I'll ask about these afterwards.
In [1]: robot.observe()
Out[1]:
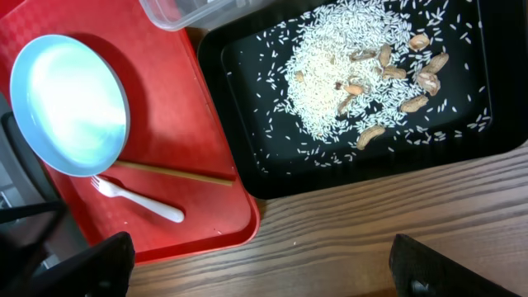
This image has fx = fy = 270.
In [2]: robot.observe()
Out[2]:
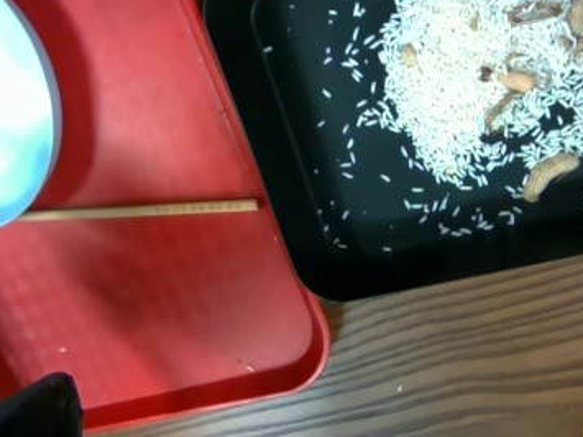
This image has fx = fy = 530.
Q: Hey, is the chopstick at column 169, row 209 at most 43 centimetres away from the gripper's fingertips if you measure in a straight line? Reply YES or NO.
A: YES
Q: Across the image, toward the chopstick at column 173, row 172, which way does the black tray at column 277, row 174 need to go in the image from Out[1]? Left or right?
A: Left
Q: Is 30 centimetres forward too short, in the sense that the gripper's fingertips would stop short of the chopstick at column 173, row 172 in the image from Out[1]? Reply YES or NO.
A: NO
